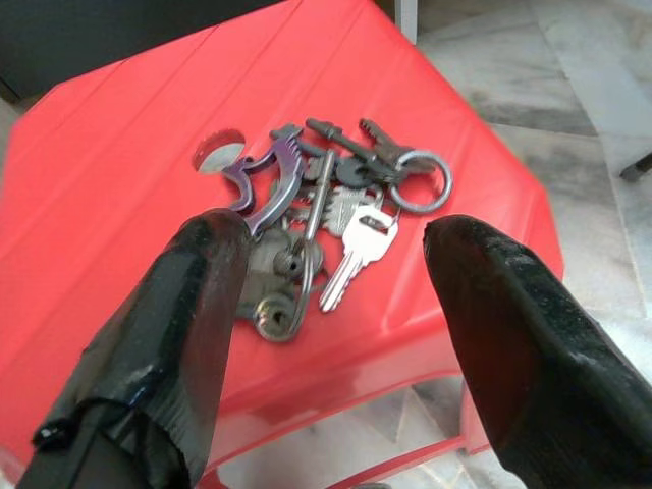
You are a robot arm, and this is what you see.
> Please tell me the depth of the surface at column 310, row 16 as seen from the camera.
288 mm
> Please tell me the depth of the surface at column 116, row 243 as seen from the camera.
202 mm
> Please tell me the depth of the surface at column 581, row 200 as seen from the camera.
690 mm
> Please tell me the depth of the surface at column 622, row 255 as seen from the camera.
627 mm
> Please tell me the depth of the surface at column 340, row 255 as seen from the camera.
171 mm
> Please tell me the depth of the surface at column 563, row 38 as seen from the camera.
894 mm
